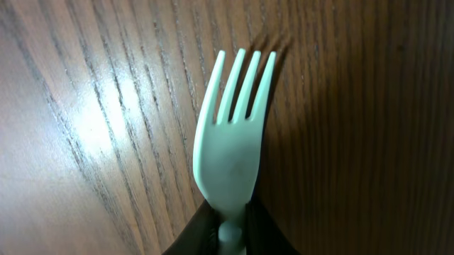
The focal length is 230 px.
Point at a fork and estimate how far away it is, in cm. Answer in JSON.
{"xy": [228, 142], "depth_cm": 8.1}
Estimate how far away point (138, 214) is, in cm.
9.6
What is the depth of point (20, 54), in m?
0.08
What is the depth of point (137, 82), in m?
0.08
